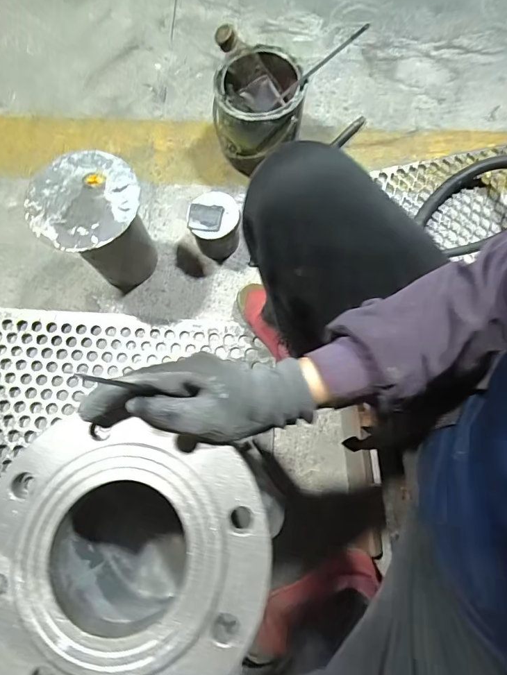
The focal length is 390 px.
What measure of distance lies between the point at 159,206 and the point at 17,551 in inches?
24.25

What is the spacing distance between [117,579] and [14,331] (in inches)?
19.62

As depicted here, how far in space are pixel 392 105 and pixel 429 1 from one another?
22.2 centimetres

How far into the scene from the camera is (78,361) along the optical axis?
686mm

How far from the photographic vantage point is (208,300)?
0.714 meters

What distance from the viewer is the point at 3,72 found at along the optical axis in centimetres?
80.0

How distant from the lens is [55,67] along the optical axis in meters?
0.807

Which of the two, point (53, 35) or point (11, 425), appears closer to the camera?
point (11, 425)

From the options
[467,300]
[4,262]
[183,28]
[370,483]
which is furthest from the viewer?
[183,28]

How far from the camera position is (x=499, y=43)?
2.541 feet

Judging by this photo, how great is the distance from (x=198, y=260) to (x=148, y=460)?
49.2 cm

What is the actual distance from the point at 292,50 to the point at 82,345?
741 mm

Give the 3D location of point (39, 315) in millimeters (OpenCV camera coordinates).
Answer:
(-382, -40, 698)

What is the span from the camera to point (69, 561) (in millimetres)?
326

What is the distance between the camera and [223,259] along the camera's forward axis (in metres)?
0.742

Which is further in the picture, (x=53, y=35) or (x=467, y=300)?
(x=53, y=35)

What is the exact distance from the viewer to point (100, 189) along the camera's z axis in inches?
20.73

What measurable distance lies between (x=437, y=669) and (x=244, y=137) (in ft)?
2.360

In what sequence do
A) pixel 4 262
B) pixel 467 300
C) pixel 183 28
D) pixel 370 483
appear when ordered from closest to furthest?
pixel 467 300 → pixel 370 483 → pixel 4 262 → pixel 183 28

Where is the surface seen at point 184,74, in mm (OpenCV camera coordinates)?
(-145, -552, 790)

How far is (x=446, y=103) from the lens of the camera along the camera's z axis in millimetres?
766

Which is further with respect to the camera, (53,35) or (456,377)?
(53,35)

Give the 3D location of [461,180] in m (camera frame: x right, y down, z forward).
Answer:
(0.389, -0.296, 0.722)
